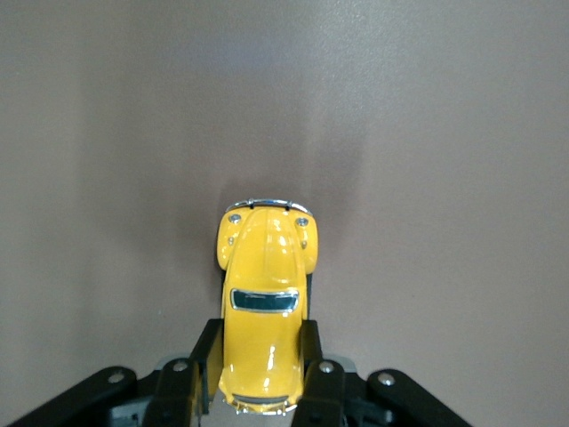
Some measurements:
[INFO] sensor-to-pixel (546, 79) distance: 0.17 m
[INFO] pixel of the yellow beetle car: (265, 302)
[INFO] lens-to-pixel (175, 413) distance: 0.09 m
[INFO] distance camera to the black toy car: can't see any black toy car
